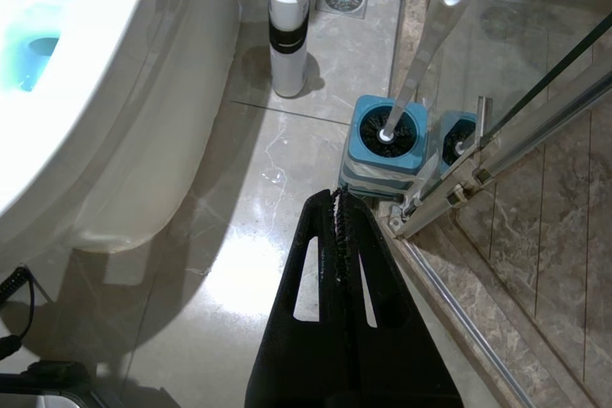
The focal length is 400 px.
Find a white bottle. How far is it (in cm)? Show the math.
Pixel: (294, 25)
Endpoints: (270, 48), (306, 48)
Size in the image = 306 - 270 = 36 px
Physical size ≈ 5.6 cm
Depth = focal length × physical size / size in the image = 400 × 5.6 / 36 = 62.2 cm
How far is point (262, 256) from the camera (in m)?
0.680
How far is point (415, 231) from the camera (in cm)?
57.7
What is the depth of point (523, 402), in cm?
58.2
